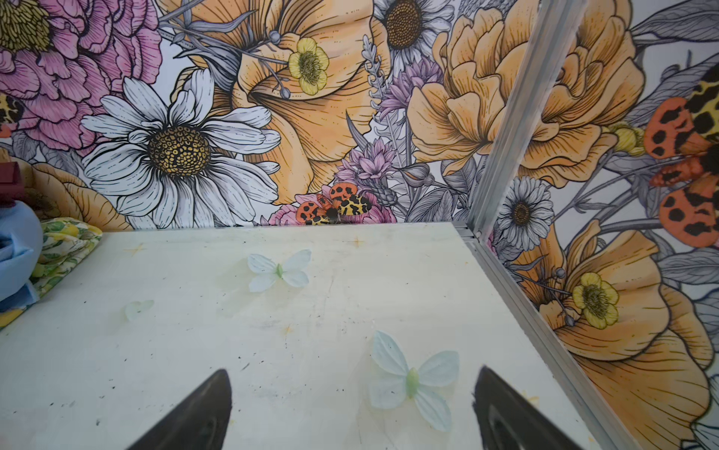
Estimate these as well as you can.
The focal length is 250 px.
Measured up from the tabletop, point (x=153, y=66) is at 24.1 centimetres.
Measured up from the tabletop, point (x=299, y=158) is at 11.4 centimetres.
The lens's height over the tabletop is 28.7 centimetres.
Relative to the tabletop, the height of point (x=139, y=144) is 13.7 centimetres.
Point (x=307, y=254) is 0.0 centimetres above the tabletop.
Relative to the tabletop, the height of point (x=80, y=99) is 19.9 centimetres.
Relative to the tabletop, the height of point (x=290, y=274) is 0.0 centimetres.
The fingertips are 18.9 centimetres off the tabletop.
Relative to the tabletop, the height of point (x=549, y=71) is 25.2 centimetres.
